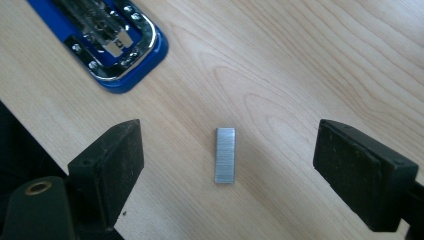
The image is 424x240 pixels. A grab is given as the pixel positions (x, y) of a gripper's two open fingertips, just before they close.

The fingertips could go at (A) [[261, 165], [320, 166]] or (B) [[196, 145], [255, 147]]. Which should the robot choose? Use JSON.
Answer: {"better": "B", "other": "misses"}

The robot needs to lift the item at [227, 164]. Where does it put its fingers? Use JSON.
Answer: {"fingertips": [[186, 150], [263, 161]]}

